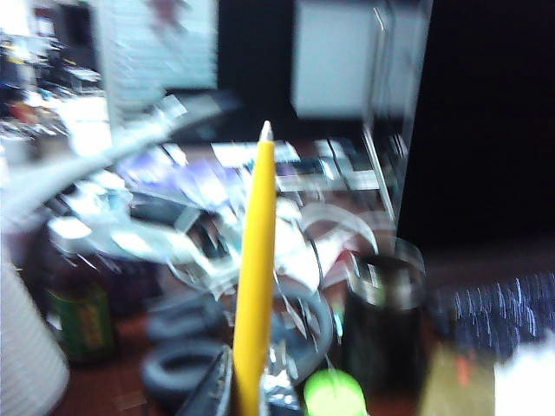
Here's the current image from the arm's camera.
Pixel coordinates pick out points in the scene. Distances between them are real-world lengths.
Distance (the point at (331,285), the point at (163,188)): 474 millimetres
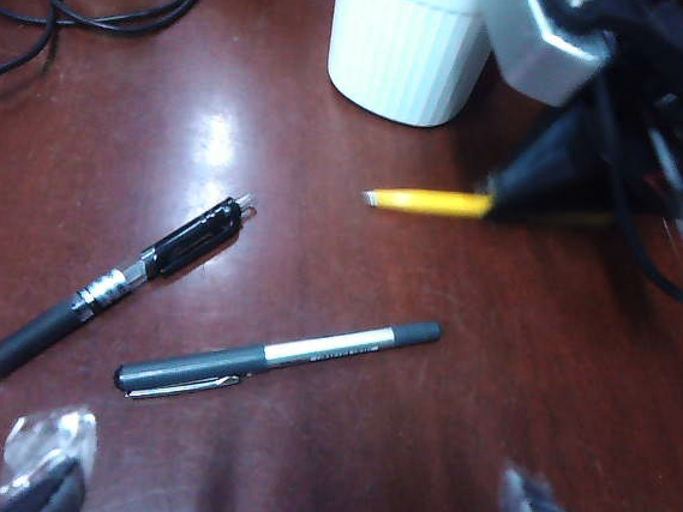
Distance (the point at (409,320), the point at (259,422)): 81 millimetres
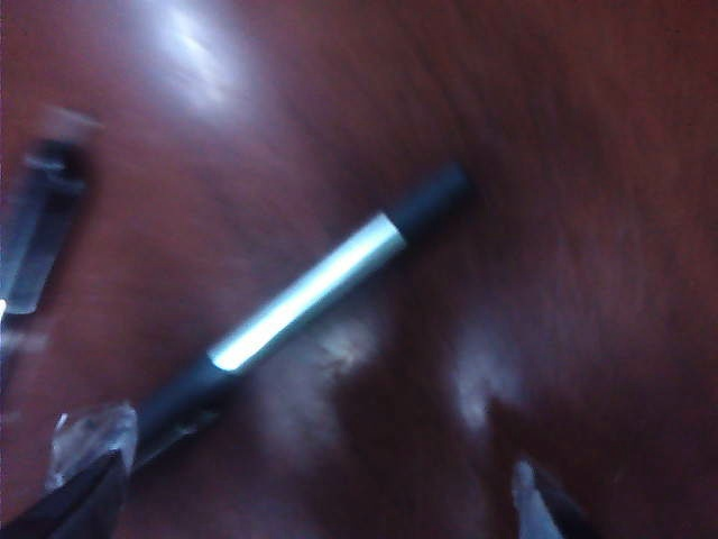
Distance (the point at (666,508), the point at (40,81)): 204 millimetres
